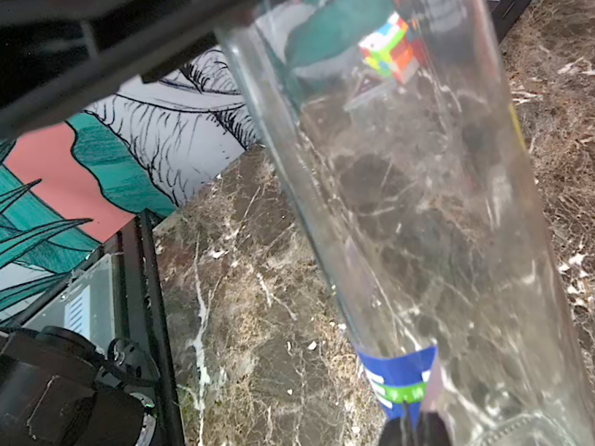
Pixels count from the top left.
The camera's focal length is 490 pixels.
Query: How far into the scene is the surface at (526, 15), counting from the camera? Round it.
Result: 49 centimeters.
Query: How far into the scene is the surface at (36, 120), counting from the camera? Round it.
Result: 7 centimeters.
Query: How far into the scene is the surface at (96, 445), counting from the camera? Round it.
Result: 45 centimeters.
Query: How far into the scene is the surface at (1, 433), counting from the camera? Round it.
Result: 39 centimeters.
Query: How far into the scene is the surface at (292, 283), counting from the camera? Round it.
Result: 49 centimeters.
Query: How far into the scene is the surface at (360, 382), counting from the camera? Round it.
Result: 39 centimeters.
